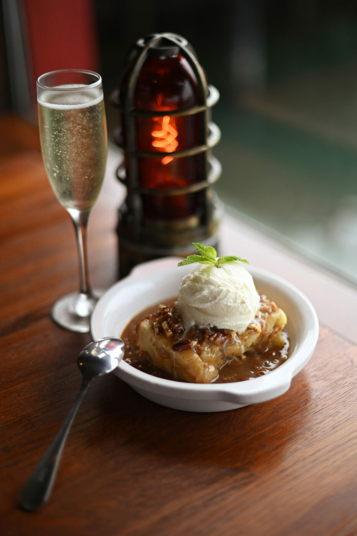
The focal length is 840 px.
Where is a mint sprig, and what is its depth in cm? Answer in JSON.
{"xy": [209, 257], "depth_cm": 61.0}
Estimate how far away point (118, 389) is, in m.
0.610
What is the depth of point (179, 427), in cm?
57.5
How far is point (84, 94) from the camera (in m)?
0.612
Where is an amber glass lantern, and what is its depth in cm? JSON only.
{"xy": [165, 153], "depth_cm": 67.6}
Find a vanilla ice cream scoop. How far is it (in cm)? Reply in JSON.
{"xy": [218, 297], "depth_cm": 58.5}
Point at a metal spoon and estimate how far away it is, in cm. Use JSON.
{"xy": [49, 462], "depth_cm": 53.9}
